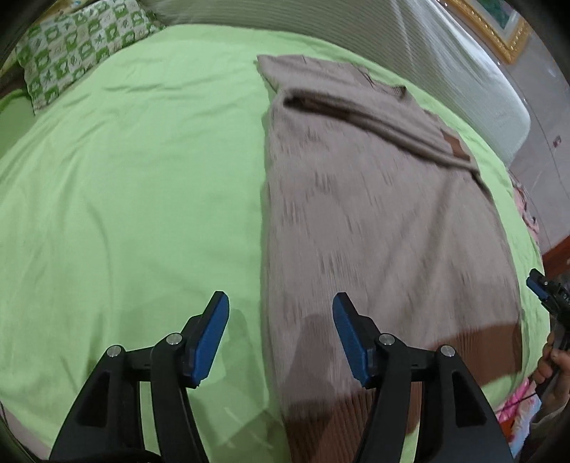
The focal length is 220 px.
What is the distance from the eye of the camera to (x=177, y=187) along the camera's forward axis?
17.8 cm

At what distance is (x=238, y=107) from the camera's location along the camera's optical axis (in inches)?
9.60

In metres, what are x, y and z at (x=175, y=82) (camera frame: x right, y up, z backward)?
(-0.162, 0.239, -0.244)

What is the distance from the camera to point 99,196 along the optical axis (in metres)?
0.154

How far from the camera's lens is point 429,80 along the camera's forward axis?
0.330m

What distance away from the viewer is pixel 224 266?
160mm

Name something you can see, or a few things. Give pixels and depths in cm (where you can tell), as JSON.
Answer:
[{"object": "green-patterned pillow", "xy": [78, 46]}, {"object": "beige knit sweater", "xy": [374, 214]}, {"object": "green bed sheet", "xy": [125, 178], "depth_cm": 16.9}]

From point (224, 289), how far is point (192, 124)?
191mm

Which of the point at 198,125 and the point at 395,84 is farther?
the point at 395,84

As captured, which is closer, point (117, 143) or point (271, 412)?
point (271, 412)

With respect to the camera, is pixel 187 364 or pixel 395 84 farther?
pixel 395 84

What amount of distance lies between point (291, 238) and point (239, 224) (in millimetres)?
45

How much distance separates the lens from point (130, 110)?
21.0 cm

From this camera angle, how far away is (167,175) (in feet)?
0.594

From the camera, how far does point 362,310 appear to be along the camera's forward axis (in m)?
0.152

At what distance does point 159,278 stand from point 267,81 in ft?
1.036

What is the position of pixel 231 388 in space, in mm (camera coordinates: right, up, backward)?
(-35, -104, -124)

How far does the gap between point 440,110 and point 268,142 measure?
52.3 centimetres
